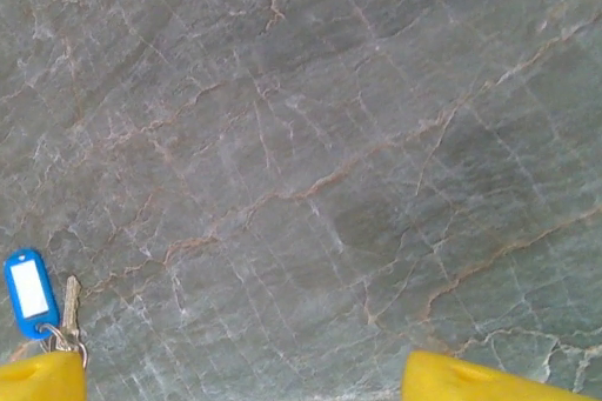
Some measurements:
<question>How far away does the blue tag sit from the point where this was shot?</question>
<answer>It's roughly 24.2 cm from the lens.</answer>
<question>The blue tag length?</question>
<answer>Maybe 4.9 cm.</answer>
